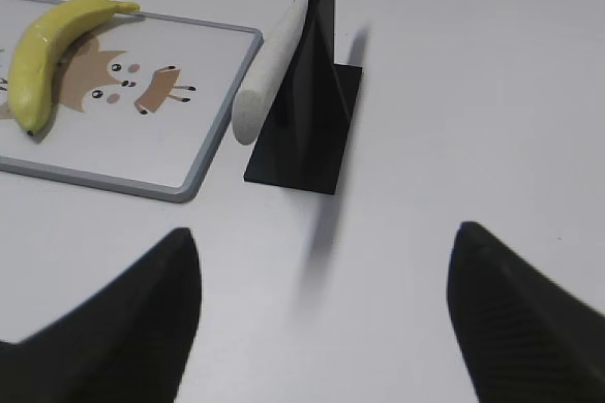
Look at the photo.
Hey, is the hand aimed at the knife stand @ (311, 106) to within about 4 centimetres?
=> no
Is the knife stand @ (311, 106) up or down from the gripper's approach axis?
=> down
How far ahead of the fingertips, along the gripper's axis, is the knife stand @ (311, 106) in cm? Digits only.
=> 30.4
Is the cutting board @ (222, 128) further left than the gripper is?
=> yes
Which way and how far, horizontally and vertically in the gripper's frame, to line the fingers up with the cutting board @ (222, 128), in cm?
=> 9.1 left, 9.5 down
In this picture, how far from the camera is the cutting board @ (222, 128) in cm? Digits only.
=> 47.0
